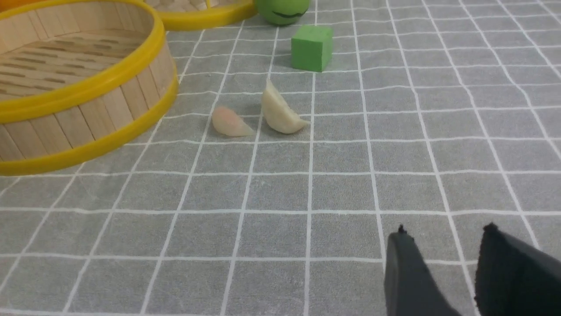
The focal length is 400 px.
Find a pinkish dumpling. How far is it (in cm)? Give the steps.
Position in the image: (230, 122)
Edge pixels: (213, 110), (242, 136)
Size in the image = sqrt((242 - 213)**2 + (136 - 110)**2) = 39 px
True size ~ 3.5 cm
Distance = focal length * true size / size in the image = 400 * 3.5 / 39 = 35.9 cm
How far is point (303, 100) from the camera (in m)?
0.393
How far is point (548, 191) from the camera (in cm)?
29.0
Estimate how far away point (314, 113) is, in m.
0.378
